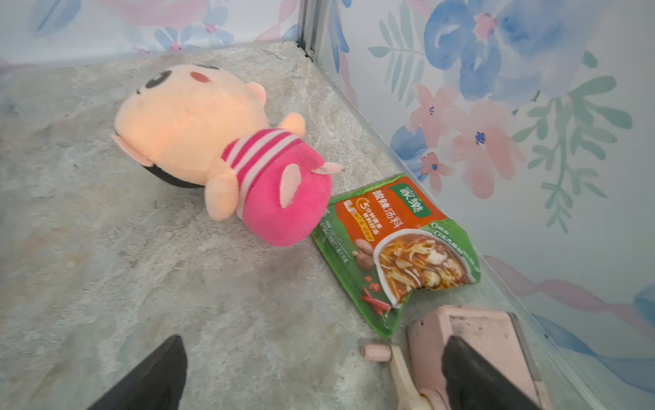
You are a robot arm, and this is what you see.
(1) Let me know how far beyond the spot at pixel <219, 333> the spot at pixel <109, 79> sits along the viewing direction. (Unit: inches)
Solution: 5.0 inches
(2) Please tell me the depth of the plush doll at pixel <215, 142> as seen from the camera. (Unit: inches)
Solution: 8.1 inches
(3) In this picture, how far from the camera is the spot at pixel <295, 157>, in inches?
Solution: 8.8 inches
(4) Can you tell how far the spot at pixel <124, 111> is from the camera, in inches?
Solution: 7.9 inches
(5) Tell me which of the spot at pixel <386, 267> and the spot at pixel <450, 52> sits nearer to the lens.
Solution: the spot at pixel <386, 267>
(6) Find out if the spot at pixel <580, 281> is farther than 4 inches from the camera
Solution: yes
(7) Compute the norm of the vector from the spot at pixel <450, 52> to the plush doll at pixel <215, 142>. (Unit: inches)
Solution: 10.2 inches
